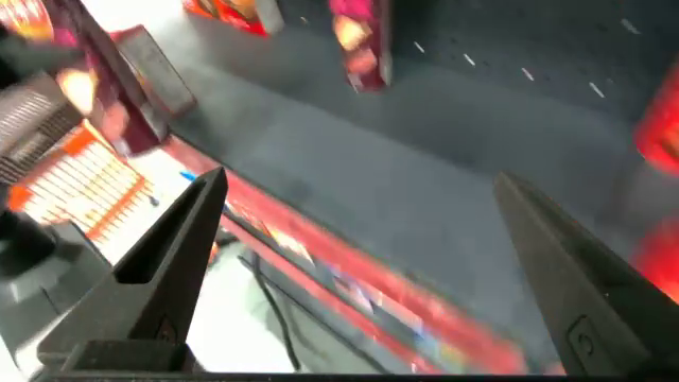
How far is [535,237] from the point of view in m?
0.10

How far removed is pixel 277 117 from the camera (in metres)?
0.48

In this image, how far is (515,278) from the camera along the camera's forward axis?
1.051ft

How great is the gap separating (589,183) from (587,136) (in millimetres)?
63

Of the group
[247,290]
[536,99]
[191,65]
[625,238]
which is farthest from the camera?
[247,290]

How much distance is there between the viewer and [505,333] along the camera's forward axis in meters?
0.29

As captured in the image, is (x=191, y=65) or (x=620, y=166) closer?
(x=620, y=166)

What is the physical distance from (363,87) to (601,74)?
0.28 meters

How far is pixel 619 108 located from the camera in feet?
1.30

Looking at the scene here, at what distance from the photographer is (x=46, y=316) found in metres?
0.47

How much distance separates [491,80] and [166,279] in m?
0.47

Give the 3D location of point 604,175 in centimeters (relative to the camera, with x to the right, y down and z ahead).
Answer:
(27.9, -1.5, 35.7)

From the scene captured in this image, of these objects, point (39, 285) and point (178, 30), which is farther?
point (178, 30)

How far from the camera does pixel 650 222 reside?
324 mm

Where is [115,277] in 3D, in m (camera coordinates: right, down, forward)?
(-0.049, 0.019, 0.076)

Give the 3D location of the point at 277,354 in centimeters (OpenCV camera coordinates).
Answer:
(-19.3, 53.0, 110.3)

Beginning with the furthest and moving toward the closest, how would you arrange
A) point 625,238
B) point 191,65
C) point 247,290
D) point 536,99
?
point 247,290
point 191,65
point 536,99
point 625,238

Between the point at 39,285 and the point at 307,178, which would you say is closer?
the point at 307,178

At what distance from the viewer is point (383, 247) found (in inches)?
14.02

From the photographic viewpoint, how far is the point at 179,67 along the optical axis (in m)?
0.60

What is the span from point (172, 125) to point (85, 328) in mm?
513

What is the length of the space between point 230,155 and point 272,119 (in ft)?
0.25

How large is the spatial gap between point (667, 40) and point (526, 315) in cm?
29.7
